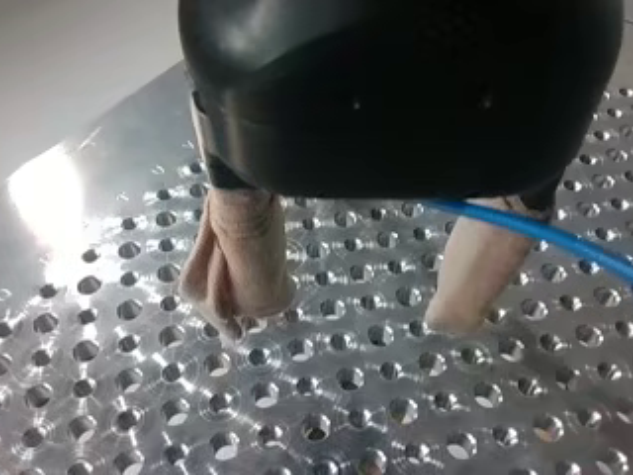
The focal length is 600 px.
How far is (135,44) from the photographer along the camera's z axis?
0.332 metres

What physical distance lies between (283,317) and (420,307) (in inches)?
1.94

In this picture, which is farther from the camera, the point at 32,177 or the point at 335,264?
the point at 32,177

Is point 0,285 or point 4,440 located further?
point 0,285

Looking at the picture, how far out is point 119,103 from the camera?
296mm

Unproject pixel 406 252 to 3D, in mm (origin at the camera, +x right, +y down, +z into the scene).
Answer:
(35, 6, 233)

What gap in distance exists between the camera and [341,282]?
224 millimetres

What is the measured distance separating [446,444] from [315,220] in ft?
0.336

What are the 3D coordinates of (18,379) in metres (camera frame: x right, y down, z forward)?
(-0.098, 0.047, 0.200)

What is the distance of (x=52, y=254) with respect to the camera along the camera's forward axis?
0.235m

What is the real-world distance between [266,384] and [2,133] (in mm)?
182

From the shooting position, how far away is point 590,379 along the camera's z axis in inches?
7.70

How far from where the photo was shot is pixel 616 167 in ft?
0.864

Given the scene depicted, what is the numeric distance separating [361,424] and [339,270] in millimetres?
62

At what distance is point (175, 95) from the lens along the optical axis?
300mm

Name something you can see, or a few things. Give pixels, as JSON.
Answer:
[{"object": "cable", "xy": [610, 268]}]

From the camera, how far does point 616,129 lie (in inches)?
11.04

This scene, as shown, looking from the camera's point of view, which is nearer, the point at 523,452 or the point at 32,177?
the point at 523,452
